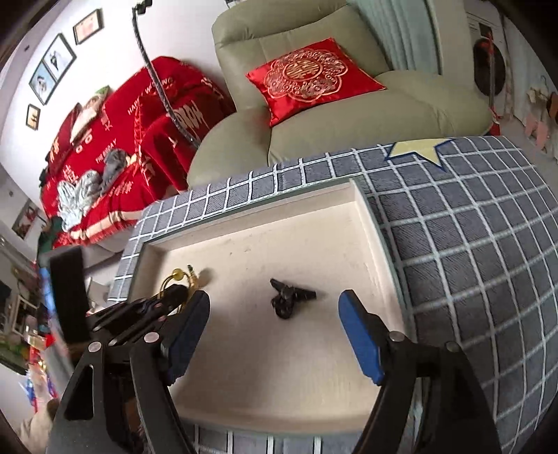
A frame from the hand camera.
> I need to know which is nearer the camera, the point at column 194, row 67 or the point at column 157, row 189. Use a full sentence.
Between the point at column 194, row 67 and the point at column 157, row 189, the lens is nearest to the point at column 157, row 189.
> Tell me how far into the scene the point at column 198, row 63 sits, measured from the camera. I need it in cm. Use a full sentence.
The picture puts the point at column 198, row 63 at a depth of 100.7 cm.
> Give me the depth of the point at column 195, row 314. I need it in cm. Use a full sentence.
The z-distance from the camera to the point at column 195, row 314 is 9.2 cm.
> Which one is closer up, the point at column 380, row 162 or the point at column 415, row 136? Use a full sentence.
Of the point at column 415, row 136 and the point at column 380, row 162, the one nearer the lens is the point at column 380, row 162.
> Work out how far the point at column 220, row 193 is from the camera's viewpoint. I need it in cm. Use a full sentence.
The camera is separated from the point at column 220, row 193 by 32.4 cm.
> Please estimate how far the point at column 198, row 63 lies from the point at column 194, row 67. I need it in cm. Use a full sentence.
The distance from the point at column 198, row 63 to the point at column 194, row 67 is 4.1 cm.
> How long would a straight line from the point at column 195, row 314 to the point at column 157, row 189 be (cm)? Use a full sentence.
The 3D distance between the point at column 195, row 314 and the point at column 157, row 189 comes to 81.5 cm.
